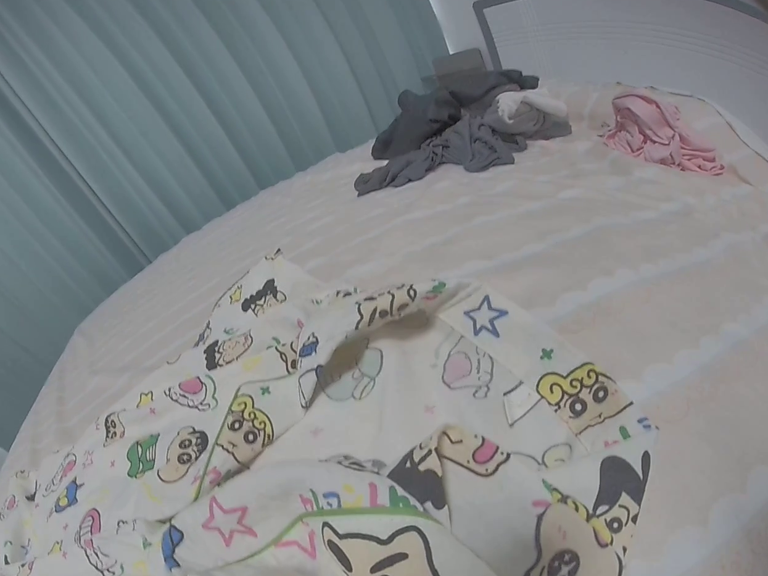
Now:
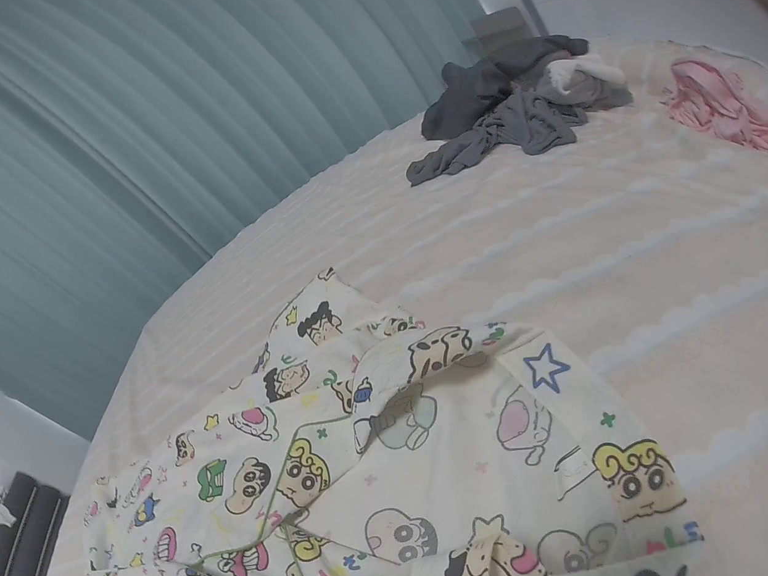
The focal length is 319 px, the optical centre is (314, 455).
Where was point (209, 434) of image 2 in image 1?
[142, 411]
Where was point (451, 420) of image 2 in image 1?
[397, 369]
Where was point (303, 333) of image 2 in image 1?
[246, 309]
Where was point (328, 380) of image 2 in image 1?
[272, 345]
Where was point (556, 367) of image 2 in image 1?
[495, 313]
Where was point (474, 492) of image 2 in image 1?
[425, 429]
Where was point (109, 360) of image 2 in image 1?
[37, 364]
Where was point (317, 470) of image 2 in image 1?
[260, 424]
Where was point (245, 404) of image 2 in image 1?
[183, 376]
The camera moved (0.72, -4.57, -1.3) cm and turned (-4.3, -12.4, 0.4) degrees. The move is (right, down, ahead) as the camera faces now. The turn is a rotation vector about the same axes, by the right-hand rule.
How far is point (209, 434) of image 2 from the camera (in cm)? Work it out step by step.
In image 1: (142, 411)
Lens distortion: too large to triangulate
Estimated depth ≈ 33.9 cm
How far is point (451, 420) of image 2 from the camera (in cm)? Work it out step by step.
In image 1: (397, 369)
Lens distortion: small
Without the rotation = (397, 369) rotated by (4.3, 12.4, -0.4) degrees = (479, 333)
Disparity in y = 333 − 420 = -87 px
Pixels from centre = 333 − 455 = -122 px
Depth = (focal length × move down − pixels from centre × move ahead) / disparity = (319 × (-4.57) − (-122) × (-1.3)) / (-87) = (-1457.83 − 158.6) / (-87) = -1616.43 / (-87) = 18.6 cm
